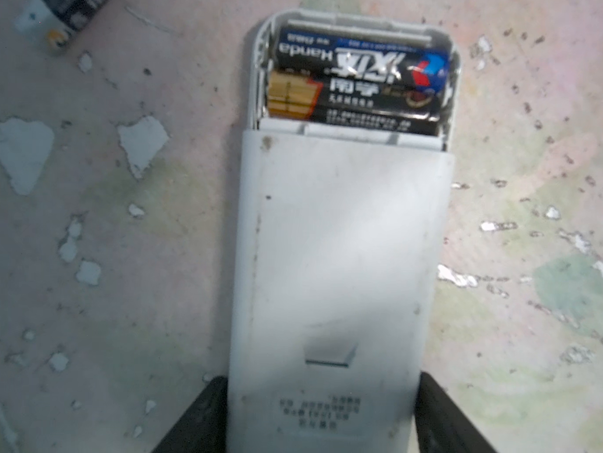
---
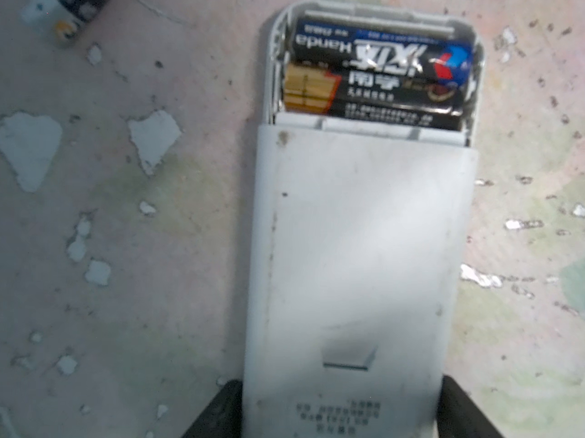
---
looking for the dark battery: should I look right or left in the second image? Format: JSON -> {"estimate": "right"}
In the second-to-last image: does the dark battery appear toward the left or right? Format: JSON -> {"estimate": "right"}
